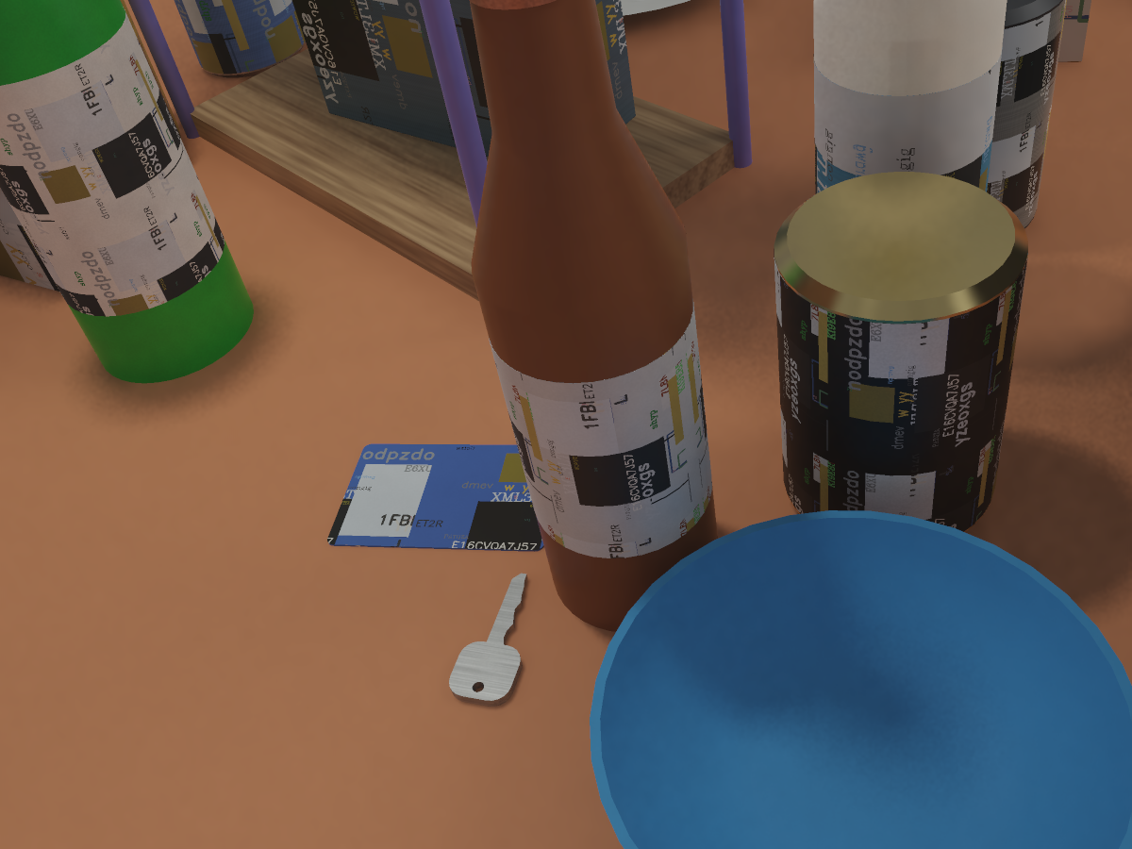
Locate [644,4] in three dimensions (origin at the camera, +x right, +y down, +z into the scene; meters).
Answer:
(0.048, -0.258, 0.712)

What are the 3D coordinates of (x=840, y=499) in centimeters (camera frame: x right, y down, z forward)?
(9.1, 2.5, 38.7)

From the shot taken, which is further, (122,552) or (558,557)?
(122,552)

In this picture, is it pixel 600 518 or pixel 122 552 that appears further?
pixel 122 552

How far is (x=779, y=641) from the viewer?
36.9 cm

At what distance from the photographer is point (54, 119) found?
1.460ft

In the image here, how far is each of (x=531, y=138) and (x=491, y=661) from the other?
0.186 metres

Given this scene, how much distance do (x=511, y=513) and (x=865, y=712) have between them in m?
0.152

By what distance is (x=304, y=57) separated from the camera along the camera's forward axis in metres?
0.727

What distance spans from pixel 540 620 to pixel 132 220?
24.3 centimetres

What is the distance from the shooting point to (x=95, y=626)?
434 millimetres

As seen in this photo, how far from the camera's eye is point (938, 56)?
0.377m

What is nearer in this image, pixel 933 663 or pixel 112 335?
pixel 933 663

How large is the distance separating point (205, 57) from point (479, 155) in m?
0.373

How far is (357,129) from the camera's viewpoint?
648 mm

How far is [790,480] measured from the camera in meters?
0.409

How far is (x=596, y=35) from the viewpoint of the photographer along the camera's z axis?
272mm
